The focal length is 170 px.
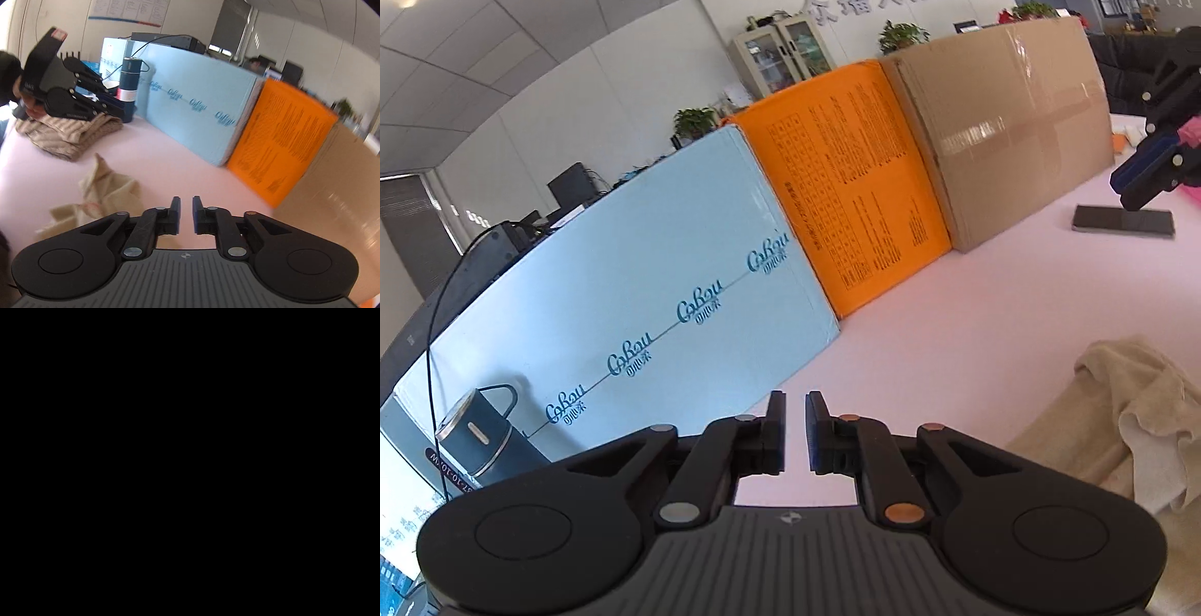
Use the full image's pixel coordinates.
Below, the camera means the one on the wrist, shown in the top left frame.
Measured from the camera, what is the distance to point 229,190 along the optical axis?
44.5 cm

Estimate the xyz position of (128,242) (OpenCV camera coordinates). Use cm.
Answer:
(-2.2, 3.4, 6.3)

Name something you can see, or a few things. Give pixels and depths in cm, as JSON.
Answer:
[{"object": "folded brown ribbed knit", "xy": [66, 135], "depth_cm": 37.8}, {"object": "dark blue flask", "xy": [129, 83], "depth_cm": 50.5}, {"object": "crumpled cream cloth", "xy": [102, 196], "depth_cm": 31.7}, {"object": "pink table", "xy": [154, 166], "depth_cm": 44.3}]

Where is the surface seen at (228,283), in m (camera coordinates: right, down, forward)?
(0.013, 0.037, 0.042)

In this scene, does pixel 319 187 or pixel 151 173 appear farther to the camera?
pixel 151 173

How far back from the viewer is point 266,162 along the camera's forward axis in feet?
1.359

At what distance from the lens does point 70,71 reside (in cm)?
22.1

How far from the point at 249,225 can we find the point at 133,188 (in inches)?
12.07

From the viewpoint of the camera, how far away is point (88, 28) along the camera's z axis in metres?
1.601

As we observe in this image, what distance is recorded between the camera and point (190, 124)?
50.9cm

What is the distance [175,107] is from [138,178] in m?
0.248

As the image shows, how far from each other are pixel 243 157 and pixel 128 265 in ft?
1.496

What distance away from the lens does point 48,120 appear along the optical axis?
0.420 m

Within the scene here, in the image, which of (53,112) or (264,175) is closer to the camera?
(53,112)

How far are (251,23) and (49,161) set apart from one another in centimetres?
454.6

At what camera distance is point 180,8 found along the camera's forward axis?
2.096 metres

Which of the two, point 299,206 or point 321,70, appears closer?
point 299,206

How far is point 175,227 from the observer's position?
9.5cm
